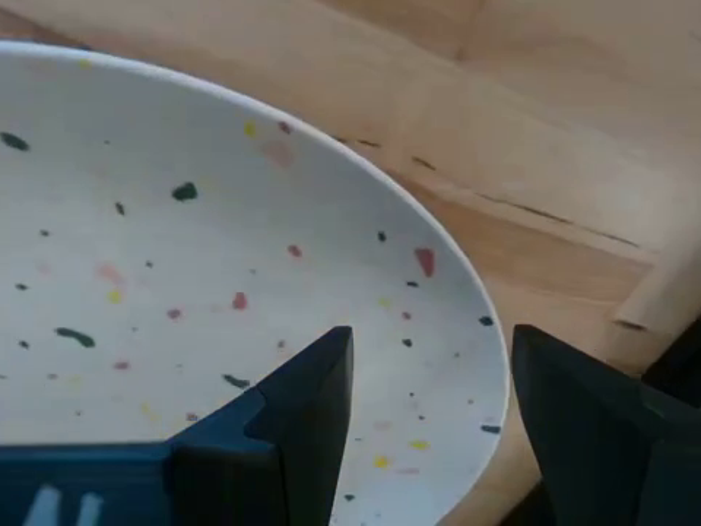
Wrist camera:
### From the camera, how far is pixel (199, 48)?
Pixel (199, 48) sits about 9 cm away.

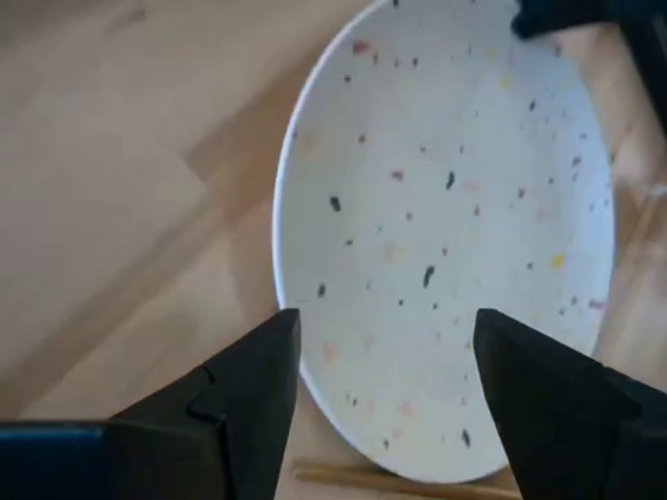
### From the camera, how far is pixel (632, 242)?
Pixel (632, 242) sits about 31 cm away.

